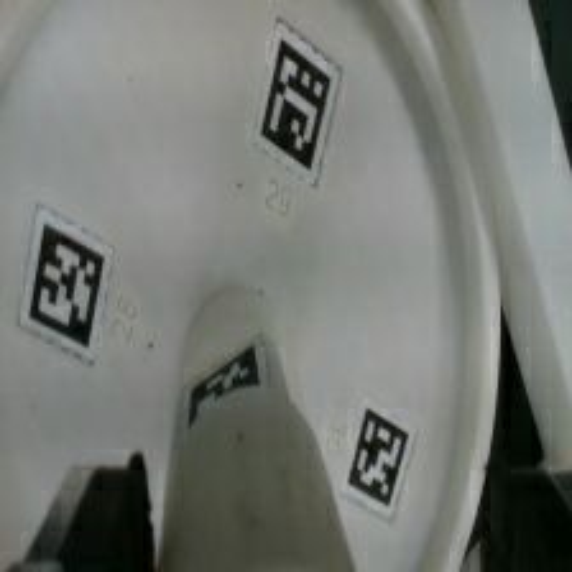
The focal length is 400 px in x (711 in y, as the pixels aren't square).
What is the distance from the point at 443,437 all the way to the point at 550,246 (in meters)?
0.061

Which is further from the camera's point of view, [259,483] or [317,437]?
[317,437]

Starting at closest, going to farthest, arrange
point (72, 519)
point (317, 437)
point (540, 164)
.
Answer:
point (72, 519) → point (540, 164) → point (317, 437)

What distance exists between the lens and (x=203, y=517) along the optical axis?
76 mm

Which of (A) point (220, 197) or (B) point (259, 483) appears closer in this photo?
(B) point (259, 483)

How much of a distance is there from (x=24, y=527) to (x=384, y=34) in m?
0.171

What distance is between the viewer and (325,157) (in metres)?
0.154

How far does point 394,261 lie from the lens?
16.4cm

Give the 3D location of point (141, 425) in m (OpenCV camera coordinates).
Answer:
(-0.057, 0.031, 0.155)

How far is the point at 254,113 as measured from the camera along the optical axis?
0.483 ft

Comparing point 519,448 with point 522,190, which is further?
point 519,448

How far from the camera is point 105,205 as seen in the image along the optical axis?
0.143 meters

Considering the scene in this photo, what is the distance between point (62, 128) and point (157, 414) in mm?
66

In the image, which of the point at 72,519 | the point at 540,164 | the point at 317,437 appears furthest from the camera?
the point at 317,437

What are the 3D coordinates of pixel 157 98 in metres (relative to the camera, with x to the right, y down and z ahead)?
(-0.046, -0.036, 0.141)

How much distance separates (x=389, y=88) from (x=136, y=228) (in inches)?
3.87

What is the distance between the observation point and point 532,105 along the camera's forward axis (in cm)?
13.8

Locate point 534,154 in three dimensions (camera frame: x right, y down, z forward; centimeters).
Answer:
(8.5, -2.5, 14.1)

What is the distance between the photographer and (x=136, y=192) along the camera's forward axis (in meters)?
0.144

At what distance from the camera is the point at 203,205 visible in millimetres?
148

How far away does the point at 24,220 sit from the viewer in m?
0.139

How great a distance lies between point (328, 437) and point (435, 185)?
0.238ft

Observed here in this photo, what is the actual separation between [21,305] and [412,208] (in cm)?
14.6
